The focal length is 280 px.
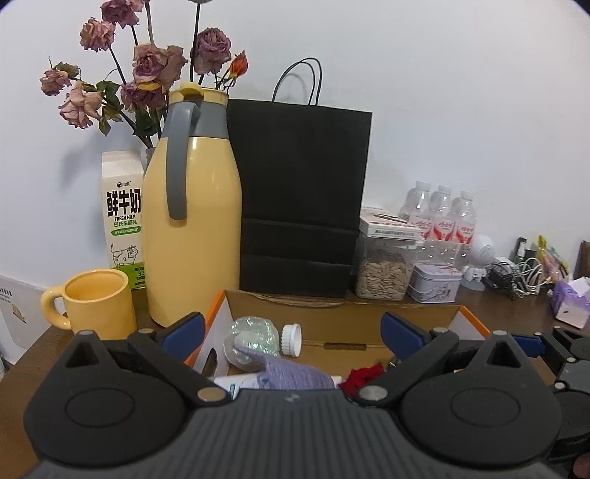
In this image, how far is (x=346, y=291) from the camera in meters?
0.49

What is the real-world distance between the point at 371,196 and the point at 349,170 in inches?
6.31

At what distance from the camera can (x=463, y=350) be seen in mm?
79

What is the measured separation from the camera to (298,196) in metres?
0.45

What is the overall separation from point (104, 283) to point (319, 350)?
0.998ft

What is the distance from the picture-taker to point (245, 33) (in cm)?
44.0

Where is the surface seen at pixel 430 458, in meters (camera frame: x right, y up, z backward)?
(0.027, -0.041, -0.036)

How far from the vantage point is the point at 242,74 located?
288 mm

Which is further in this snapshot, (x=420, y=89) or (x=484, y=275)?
(x=484, y=275)

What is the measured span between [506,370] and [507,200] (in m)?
0.76

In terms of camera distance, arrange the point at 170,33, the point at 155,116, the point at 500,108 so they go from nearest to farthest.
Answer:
the point at 155,116, the point at 170,33, the point at 500,108

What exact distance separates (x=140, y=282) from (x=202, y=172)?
253 millimetres

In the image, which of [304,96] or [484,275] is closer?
[304,96]

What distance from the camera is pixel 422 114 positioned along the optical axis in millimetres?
509

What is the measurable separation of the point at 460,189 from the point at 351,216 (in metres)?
0.34

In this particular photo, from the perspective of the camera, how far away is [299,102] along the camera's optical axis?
497 mm

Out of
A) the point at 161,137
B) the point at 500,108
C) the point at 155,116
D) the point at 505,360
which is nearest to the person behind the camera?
the point at 505,360

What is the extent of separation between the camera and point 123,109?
361 millimetres

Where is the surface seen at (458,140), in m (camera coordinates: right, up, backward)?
(0.389, 0.248, -0.527)

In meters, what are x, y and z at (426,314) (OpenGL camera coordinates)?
(0.179, -0.092, -0.333)

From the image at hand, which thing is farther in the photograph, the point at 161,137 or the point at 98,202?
the point at 98,202

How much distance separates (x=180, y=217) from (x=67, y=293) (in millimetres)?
184

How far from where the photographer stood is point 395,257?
0.47 m
